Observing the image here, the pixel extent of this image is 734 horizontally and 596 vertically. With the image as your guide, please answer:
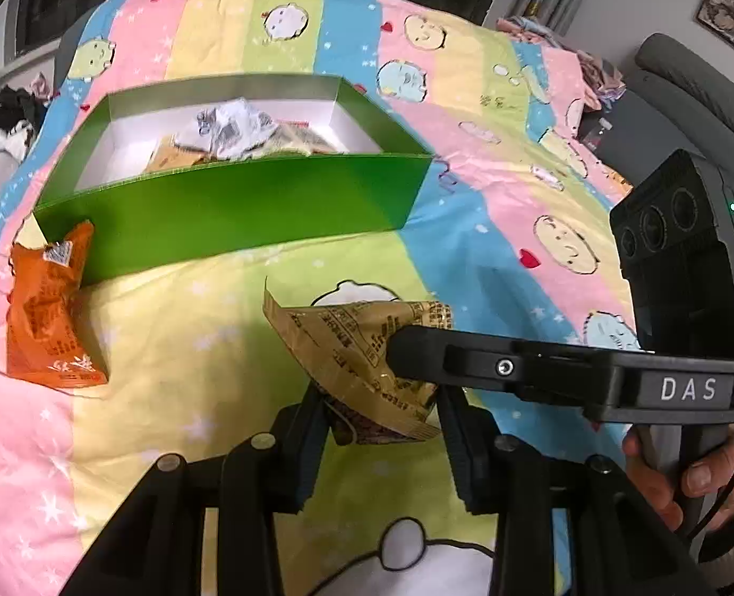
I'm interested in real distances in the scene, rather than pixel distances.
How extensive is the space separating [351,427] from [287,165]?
14.3cm

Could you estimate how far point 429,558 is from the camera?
0.370ft

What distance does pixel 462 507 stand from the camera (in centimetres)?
13.4

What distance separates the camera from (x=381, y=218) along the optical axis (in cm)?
24.7

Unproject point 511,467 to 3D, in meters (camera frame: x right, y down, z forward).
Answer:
(0.033, 0.040, 0.064)

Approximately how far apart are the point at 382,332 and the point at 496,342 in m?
0.04

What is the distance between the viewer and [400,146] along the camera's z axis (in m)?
0.24

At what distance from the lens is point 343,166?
0.620 ft

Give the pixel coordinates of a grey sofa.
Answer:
(718, 106)

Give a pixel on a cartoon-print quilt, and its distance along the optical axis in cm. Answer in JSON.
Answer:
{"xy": [229, 334], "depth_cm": 17.5}

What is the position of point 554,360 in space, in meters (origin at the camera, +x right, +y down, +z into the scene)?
(0.051, 0.017, 0.078)

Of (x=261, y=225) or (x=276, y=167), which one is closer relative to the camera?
(x=276, y=167)

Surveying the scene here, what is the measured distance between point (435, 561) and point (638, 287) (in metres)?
0.17

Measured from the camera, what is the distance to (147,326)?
16.2 centimetres

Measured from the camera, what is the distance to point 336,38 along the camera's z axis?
0.43 metres

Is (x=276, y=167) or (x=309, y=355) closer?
(x=309, y=355)

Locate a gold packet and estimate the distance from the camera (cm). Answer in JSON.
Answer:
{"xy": [357, 355], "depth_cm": 9.9}

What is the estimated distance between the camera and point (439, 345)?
3.95 inches

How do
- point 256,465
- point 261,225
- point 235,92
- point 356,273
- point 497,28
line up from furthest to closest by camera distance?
point 497,28 → point 235,92 → point 356,273 → point 261,225 → point 256,465

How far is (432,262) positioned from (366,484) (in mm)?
170
